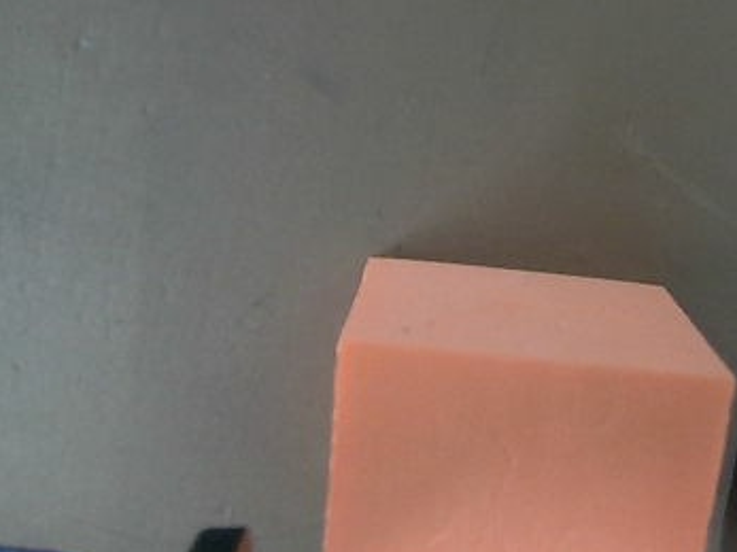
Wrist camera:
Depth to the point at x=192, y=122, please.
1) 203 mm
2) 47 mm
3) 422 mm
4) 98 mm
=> 1
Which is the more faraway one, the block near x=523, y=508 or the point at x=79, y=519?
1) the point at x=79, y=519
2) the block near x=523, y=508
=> 1
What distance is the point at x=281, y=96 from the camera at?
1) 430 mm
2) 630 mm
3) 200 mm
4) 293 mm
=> 3
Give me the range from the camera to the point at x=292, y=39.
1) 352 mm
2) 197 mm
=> 2
